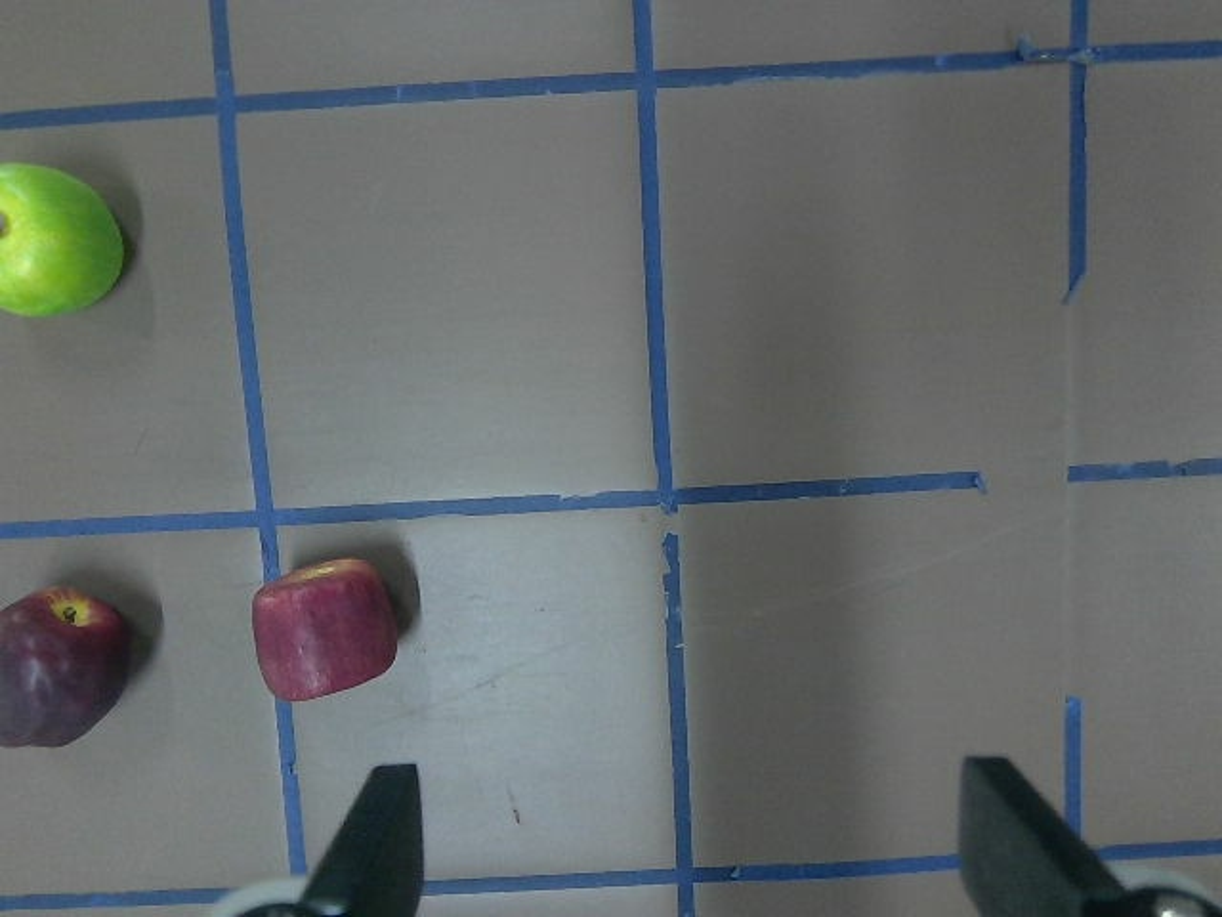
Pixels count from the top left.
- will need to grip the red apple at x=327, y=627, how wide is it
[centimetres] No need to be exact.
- 8 cm
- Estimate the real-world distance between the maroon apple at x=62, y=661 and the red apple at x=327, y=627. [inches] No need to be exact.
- 6 in
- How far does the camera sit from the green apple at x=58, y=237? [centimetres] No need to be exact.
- 46 cm
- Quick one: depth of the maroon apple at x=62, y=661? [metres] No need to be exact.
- 0.48 m
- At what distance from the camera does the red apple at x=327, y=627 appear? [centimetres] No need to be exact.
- 47 cm
